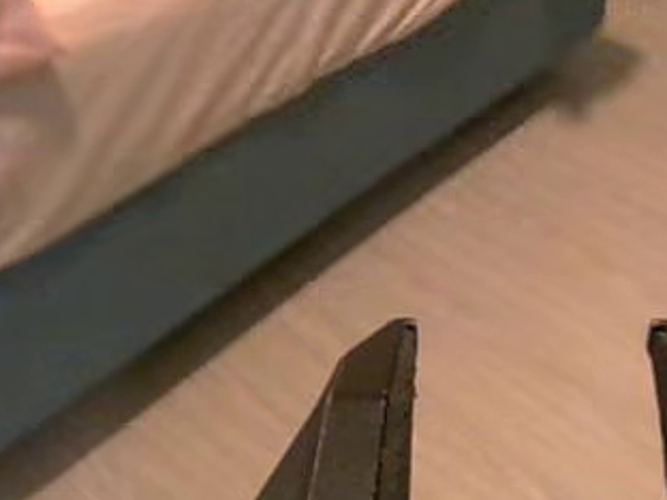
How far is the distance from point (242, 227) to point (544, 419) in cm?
38.5

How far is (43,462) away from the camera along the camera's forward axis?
0.951 metres

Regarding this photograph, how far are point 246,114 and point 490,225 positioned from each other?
0.421 m

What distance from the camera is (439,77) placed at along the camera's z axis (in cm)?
106.2

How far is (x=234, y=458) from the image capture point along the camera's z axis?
934 mm

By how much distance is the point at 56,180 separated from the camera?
757 millimetres

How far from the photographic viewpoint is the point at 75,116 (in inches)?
29.46

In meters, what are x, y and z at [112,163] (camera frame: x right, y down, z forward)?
(-0.189, -0.076, 0.790)

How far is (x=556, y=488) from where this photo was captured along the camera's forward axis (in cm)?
87.0

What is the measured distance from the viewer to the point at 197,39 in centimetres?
80.4

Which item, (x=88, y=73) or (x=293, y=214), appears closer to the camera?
(x=88, y=73)

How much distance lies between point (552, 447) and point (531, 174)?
45.5cm

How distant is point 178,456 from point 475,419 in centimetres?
31.6

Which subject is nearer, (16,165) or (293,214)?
(16,165)

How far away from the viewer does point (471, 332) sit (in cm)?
102.8

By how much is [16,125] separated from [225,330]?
0.412 m

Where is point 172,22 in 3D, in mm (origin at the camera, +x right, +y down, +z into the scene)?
(-138, -199, 783)

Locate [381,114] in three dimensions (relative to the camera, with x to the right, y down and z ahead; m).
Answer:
(0.058, -0.159, 1.015)

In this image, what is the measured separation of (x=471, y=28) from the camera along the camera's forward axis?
1.066 m

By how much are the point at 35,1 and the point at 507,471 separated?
2.040 feet
